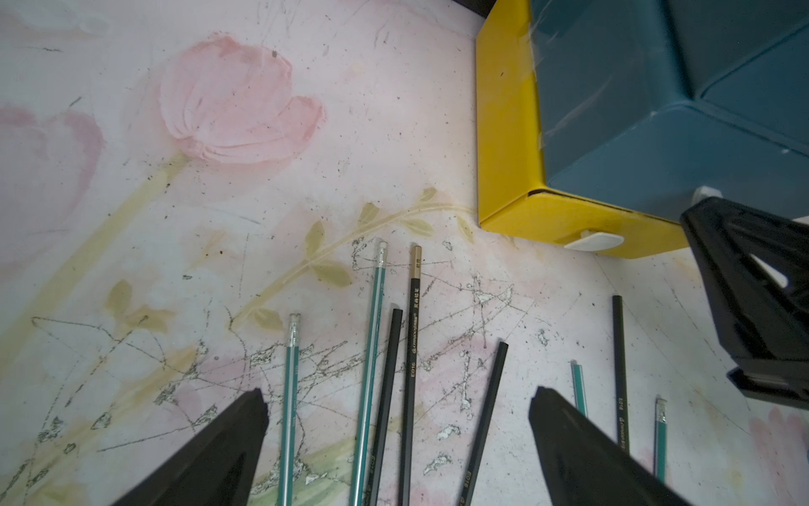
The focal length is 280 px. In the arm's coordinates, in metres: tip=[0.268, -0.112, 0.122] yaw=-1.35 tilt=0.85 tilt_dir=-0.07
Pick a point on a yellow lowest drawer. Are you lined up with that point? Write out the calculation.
Yellow lowest drawer: pixel (521, 208)
Where the gripper would land if lowered straight down: (350, 380)
Offset right in the picture ≈ 0.108 m
Offset up in the picture ≈ 0.108 m
Picture right, in the arm's axes = (cos(yaw), sin(yaw)) = (cos(-1.35), sin(-1.35)) = (0.219, -0.976)
Picture up, in the arm's axes = (-sin(yaw), cos(yaw)) = (0.976, 0.219)
Move = offset right · picture right + offset up · picture up = 0.108 · (0.219, -0.976) + 0.108 · (0.976, 0.219) = (0.129, -0.082) m
New position = tip + move = (0.268, -0.112) + (0.129, -0.082) = (0.397, -0.194) m
Length of the move = √(0.129² + (-0.082)²) = 0.153 m
Lined up (within 0.02 m)? 0.153 ≥ 0.02, so no
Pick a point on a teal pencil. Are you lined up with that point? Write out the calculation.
Teal pencil: pixel (363, 420)
Where the gripper would land if lowered straight down: (350, 380)
Offset right in the picture ≈ 0.009 m
Offset up in the picture ≈ -0.023 m
Picture right, in the arm's axes = (cos(yaw), sin(yaw)) = (cos(-1.35), sin(-1.35)) = (0.219, -0.976)
Picture up, in the arm's axes = (-sin(yaw), cos(yaw)) = (0.976, 0.219)
Move = offset right · picture right + offset up · picture up = 0.009 · (0.219, -0.976) + (-0.023) · (0.976, 0.219) = (-0.020, -0.014) m
New position = tip + move = (0.268, -0.112) + (-0.020, -0.014) = (0.248, -0.126) m
Length of the move = √((-0.020)² + (-0.014)²) = 0.024 m
Lined up (within 0.02 m)? 0.024 ≥ 0.02, so no
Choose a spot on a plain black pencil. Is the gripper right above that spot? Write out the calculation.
Plain black pencil: pixel (375, 464)
Where the gripper would land if lowered straight down: (350, 380)
Offset right in the picture ≈ 0.017 m
Offset up in the picture ≈ -0.046 m
Picture right, in the arm's axes = (cos(yaw), sin(yaw)) = (cos(-1.35), sin(-1.35)) = (0.219, -0.976)
Picture up, in the arm's axes = (-sin(yaw), cos(yaw)) = (0.976, 0.219)
Move = offset right · picture right + offset up · picture up = 0.017 · (0.219, -0.976) + (-0.046) · (0.976, 0.219) = (-0.041, -0.027) m
New position = tip + move = (0.268, -0.112) + (-0.041, -0.027) = (0.227, -0.139) m
Length of the move = √((-0.041)² + (-0.027)²) = 0.049 m
Lined up (within 0.02 m)? 0.049 ≥ 0.02, so no
